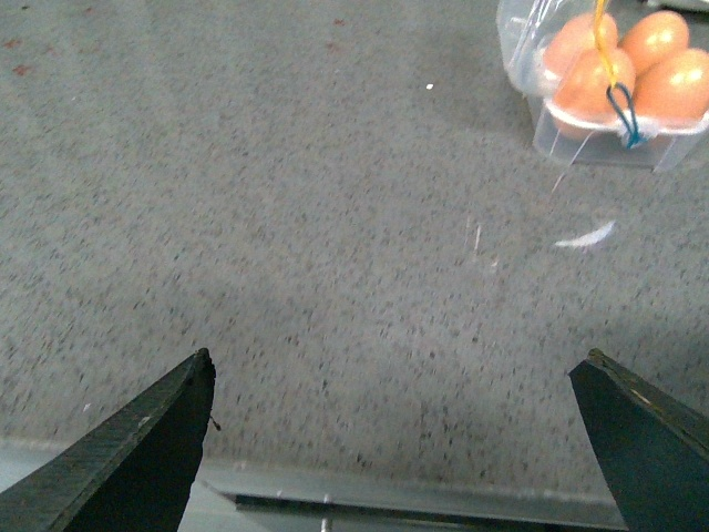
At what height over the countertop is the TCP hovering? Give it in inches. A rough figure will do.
~4 in
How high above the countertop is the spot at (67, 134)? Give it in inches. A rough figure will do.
~0 in
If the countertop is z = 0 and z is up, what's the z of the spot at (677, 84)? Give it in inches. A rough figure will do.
~2 in
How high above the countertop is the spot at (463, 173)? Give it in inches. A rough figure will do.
~0 in
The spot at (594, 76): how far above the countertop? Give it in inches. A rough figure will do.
~2 in
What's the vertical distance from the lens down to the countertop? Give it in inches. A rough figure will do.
~7 in
